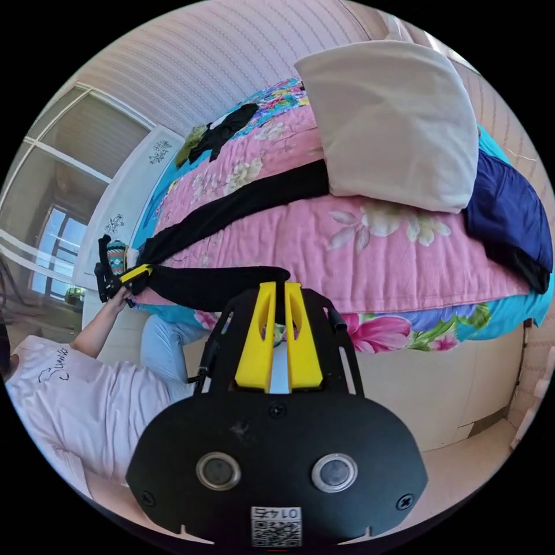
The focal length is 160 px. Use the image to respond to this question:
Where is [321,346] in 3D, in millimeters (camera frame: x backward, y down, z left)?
(-71, 29, -20)

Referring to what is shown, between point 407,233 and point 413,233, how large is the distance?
11mm

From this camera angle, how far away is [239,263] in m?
0.387

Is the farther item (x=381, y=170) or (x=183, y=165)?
(x=183, y=165)

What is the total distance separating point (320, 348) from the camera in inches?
2.77

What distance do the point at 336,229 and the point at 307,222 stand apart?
0.062 meters

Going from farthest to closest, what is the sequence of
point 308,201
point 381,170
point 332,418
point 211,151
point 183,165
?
point 183,165
point 211,151
point 308,201
point 381,170
point 332,418

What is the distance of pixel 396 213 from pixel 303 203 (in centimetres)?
19.3

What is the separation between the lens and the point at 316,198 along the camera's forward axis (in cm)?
31.9

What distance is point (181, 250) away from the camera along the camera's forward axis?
56.5 centimetres

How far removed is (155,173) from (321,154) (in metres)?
1.834

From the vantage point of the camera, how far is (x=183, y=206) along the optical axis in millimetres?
681

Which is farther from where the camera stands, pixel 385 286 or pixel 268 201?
pixel 268 201

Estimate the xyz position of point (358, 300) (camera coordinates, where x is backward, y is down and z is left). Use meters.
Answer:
(-0.252, 0.028, -0.134)

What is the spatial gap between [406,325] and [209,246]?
53.5cm

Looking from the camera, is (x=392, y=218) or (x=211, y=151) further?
(x=211, y=151)

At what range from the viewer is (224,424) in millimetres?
39

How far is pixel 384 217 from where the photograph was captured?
24.3cm

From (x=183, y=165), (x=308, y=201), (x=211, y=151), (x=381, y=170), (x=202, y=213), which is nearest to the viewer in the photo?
(x=381, y=170)

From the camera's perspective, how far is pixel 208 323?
0.493 metres

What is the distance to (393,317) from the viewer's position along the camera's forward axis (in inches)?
8.77

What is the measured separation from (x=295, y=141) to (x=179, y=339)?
3.027 ft

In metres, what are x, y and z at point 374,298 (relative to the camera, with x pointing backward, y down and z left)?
(-0.238, 0.024, -0.158)
